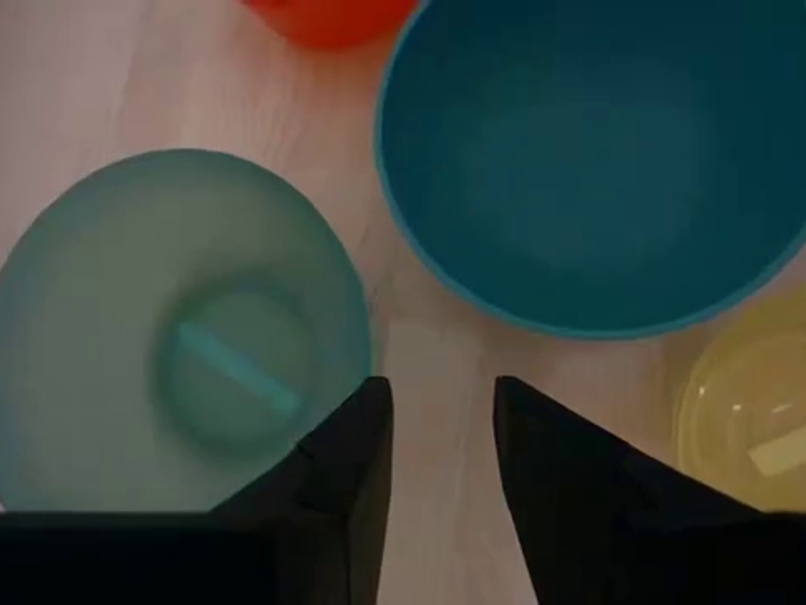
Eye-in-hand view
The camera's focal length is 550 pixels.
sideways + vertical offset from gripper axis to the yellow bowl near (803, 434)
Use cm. Right 15.1 centimetres and down 6.5 centimetres.
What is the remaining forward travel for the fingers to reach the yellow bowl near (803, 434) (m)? 0.089 metres.
